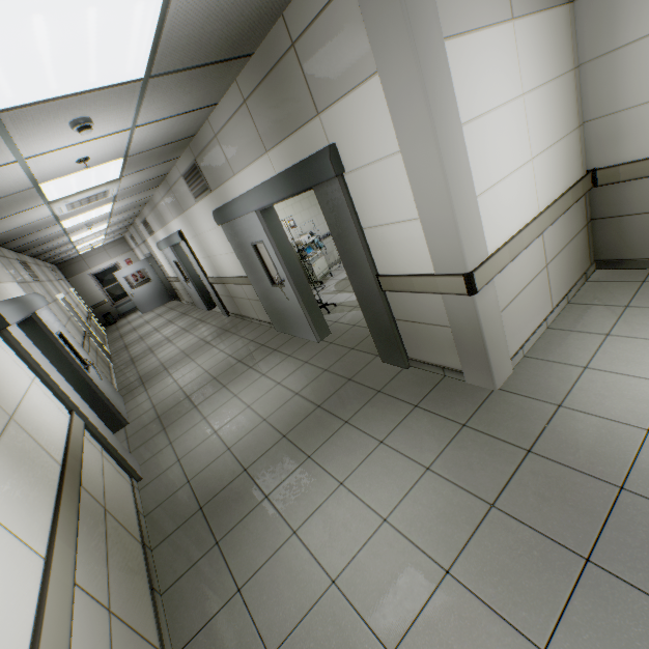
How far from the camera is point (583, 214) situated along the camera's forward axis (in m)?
3.59

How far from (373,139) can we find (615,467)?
8.86 feet

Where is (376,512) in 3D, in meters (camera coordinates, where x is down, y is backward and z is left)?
(1.35, -2.38, -0.38)

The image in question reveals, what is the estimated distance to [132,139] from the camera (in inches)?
143

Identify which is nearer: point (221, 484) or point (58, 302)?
point (221, 484)

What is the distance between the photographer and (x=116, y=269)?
1610cm

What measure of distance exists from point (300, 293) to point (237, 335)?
2701 mm

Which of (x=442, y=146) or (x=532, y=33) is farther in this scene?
(x=532, y=33)

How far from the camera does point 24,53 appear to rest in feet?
5.57

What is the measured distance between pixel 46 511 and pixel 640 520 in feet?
10.8

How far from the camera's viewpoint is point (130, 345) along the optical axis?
33.8 ft

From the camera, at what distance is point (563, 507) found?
1950mm

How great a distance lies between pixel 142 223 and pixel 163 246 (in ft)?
6.12

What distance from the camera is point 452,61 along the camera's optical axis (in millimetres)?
2162

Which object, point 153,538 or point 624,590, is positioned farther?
point 153,538

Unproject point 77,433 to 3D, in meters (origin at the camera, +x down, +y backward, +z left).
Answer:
(1.00, -3.01, 2.25)

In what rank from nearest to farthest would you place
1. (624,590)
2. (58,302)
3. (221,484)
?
(624,590)
(221,484)
(58,302)

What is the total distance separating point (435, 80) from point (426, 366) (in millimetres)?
2451

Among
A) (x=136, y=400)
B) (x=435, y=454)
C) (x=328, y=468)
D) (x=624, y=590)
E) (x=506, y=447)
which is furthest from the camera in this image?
(x=136, y=400)

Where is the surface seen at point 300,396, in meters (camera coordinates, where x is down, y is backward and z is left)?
(0.89, -4.07, 0.30)

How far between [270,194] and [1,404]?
297 cm

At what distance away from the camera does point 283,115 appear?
3.08 m

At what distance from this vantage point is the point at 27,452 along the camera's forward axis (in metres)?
2.15
